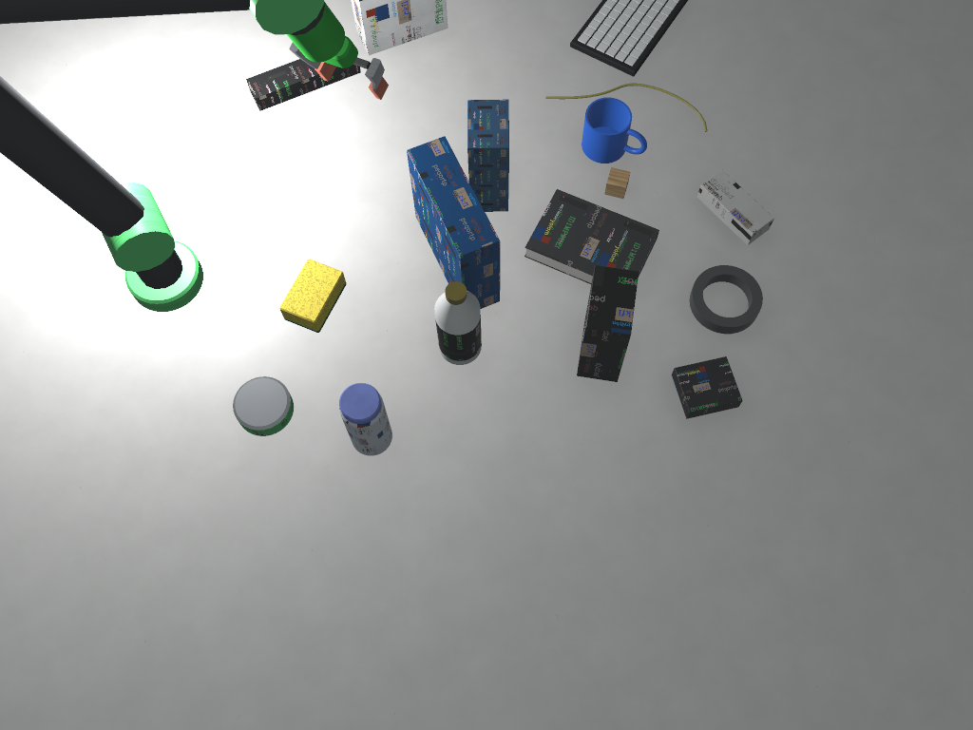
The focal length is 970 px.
Which has the larger depth value, point column 748, row 186 or point column 48, row 147?
point column 748, row 186
For this image, determine the depth of the box seen at column 489, row 152. Give it in feet. Round it. Just the number.
5
i need the depth for point column 678, row 470
Give it in feet. Round it. Just the number.
5
The box seen at column 489, row 152 from the sponge seen at column 313, row 296, distance in feet? Round it. Just the number.
1
How far apart are point column 967, row 141 and the book seen at column 588, row 239 in real space, point to point in feet? Round it. Just the number.
2
